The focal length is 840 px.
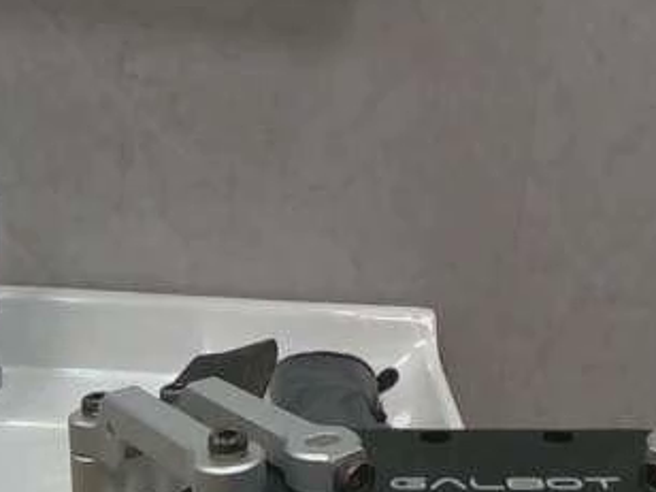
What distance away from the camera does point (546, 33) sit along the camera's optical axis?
766 mm

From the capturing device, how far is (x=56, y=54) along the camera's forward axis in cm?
75.1

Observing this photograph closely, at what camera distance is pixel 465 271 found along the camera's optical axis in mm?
829

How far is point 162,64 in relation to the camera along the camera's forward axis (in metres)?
0.758

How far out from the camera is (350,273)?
822mm

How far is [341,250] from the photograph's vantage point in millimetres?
815

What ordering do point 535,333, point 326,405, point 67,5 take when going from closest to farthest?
point 326,405, point 67,5, point 535,333

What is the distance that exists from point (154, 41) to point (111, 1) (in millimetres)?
49

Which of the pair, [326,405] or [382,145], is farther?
[382,145]

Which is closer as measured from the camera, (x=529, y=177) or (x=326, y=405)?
(x=326, y=405)

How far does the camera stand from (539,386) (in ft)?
2.855

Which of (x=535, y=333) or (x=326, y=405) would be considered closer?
(x=326, y=405)

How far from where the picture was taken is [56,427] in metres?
0.715

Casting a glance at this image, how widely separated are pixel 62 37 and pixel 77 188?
136 mm

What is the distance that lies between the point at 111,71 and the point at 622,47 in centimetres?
48.0

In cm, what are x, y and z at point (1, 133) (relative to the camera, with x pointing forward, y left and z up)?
(76.8, 28.6, 10.1)

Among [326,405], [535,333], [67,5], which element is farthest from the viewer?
[535,333]

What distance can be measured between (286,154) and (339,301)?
15.5 centimetres

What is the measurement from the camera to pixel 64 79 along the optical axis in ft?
2.486

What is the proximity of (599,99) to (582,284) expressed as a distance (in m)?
0.192

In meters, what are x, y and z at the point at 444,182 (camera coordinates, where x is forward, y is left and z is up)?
(0.802, -0.113, 0.062)

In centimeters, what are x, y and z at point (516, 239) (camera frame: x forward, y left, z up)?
(82.3, -18.9, 0.6)

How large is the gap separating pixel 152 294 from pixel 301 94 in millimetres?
232
